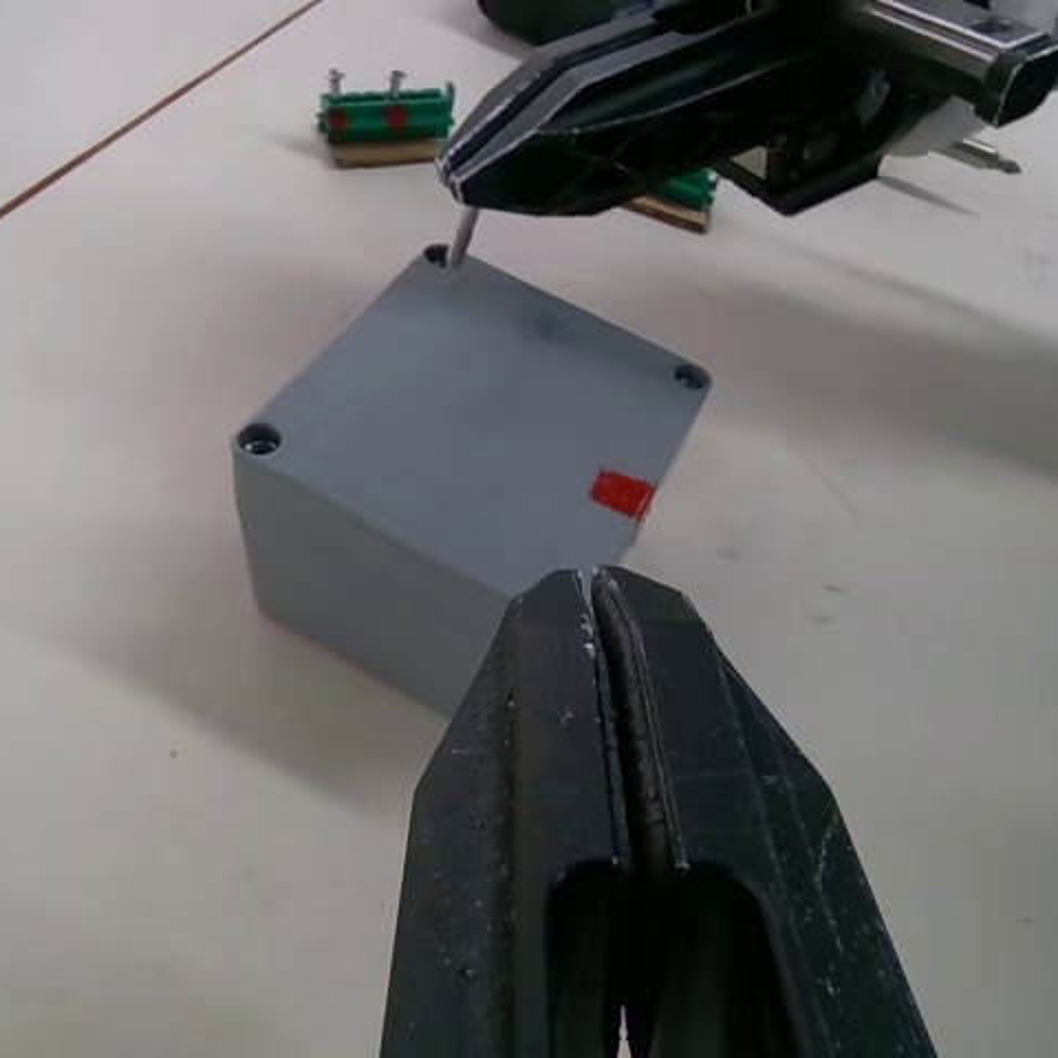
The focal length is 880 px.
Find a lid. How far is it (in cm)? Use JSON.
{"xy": [481, 384], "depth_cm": 17.1}
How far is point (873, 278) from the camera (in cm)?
31.5
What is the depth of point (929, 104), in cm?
17.4
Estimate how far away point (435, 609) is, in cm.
15.7
